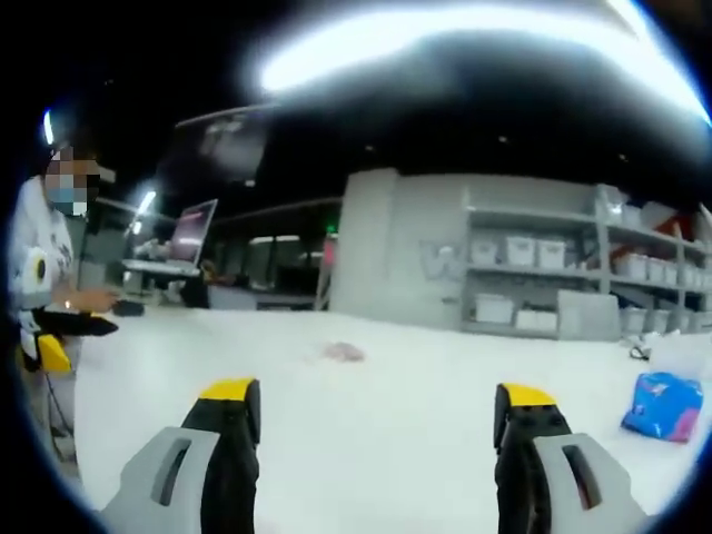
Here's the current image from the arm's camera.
Say the depth of the spot at pixel (541, 296). Answer in feet. Format: JSON -> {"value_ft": 7.3}
Report the depth value at the spot at pixel (294, 210). Answer in feet. Format: JSON -> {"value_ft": 12.2}
Tell me the distance from the viewpoint to the spot at pixel (379, 364). Answer in feet. Format: JSON -> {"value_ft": 1.5}
the depth at the spot at pixel (518, 294) in feet? Format: JSON -> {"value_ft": 7.7}
Estimate the true distance between the spot at pixel (372, 194) and the spot at pixel (363, 190). Answer in feet. Format: JSON -> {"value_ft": 0.5}
How far do you reckon the spot at pixel (379, 364) is from the spot at pixel (541, 296) in feet? Format: JSON -> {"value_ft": 8.7}
